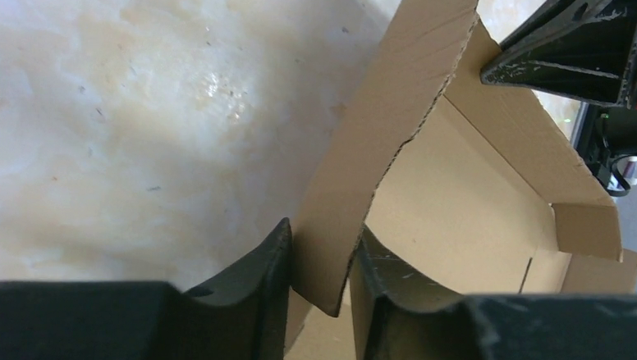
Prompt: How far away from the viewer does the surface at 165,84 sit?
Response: Roughly 0.183 metres.

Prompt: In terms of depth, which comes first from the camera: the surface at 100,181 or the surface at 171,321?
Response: The surface at 171,321.

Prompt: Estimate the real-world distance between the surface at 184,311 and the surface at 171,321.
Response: Roughly 0.003 metres.

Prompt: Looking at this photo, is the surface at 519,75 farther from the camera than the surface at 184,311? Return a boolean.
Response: True

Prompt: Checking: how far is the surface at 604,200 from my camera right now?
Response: Roughly 0.314 metres.

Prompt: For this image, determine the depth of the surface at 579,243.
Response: Roughly 0.355 metres.

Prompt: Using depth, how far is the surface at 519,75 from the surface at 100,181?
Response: Roughly 0.247 metres.

